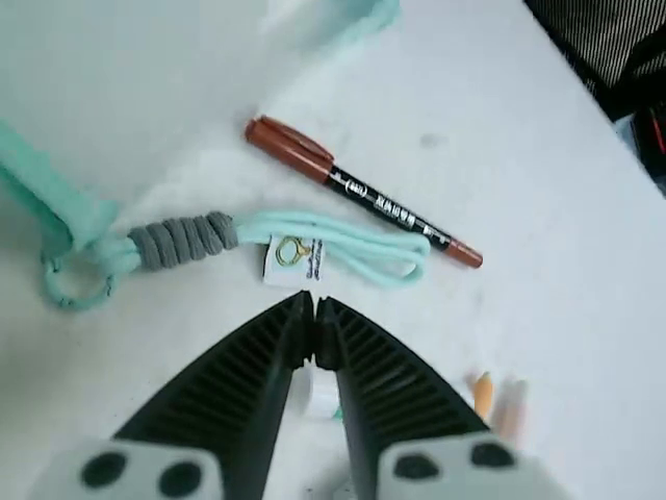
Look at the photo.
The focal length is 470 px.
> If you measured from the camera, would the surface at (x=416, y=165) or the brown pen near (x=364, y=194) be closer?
I'd say the brown pen near (x=364, y=194).
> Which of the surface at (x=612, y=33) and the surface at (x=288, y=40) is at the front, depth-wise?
The surface at (x=288, y=40) is closer to the camera.
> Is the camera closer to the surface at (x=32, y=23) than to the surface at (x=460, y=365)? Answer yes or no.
yes
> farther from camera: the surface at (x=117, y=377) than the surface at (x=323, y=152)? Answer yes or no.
no
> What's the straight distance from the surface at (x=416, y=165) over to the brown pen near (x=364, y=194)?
They're about 6 centimetres apart.
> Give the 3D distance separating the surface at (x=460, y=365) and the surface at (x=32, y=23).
Around 24 centimetres, point to point.
